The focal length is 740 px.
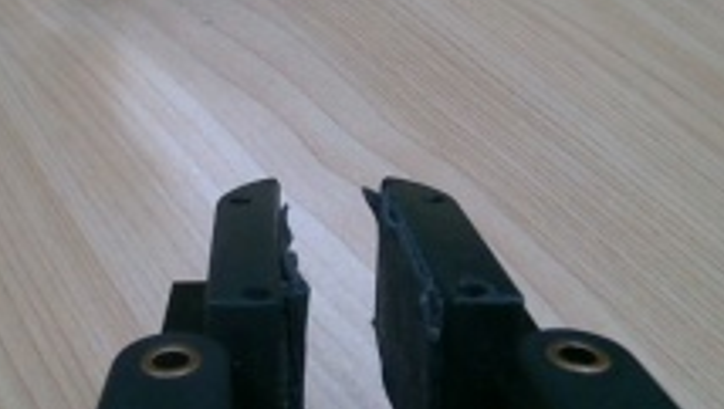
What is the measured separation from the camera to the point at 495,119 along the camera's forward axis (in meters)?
0.242

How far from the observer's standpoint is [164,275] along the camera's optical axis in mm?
187

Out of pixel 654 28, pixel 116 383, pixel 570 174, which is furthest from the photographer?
pixel 654 28

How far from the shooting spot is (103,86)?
221 millimetres

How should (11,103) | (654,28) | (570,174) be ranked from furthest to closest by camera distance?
1. (654,28)
2. (570,174)
3. (11,103)

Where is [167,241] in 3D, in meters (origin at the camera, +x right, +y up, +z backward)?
(-0.052, -0.010, -0.193)

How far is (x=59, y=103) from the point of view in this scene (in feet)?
0.704

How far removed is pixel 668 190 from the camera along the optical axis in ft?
0.774

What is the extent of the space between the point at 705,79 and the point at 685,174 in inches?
1.92

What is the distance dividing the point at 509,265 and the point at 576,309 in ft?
0.067

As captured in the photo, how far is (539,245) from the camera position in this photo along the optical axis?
0.215m

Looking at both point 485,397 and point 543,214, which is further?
point 543,214

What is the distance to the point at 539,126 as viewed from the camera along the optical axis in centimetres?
24.4

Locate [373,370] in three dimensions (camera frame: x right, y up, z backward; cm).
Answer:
(0.2, -4.0, -18.3)

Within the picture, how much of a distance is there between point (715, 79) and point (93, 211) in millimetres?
215

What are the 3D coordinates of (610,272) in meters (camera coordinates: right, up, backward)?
(0.068, -0.019, -0.214)

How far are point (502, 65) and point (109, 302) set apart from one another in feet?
0.503

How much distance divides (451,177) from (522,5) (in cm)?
9.2

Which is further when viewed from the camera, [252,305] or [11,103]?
[11,103]

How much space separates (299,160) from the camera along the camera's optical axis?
0.714 feet

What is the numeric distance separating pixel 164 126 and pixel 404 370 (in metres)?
0.150

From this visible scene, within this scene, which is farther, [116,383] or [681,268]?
[681,268]

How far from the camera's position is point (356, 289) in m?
0.195
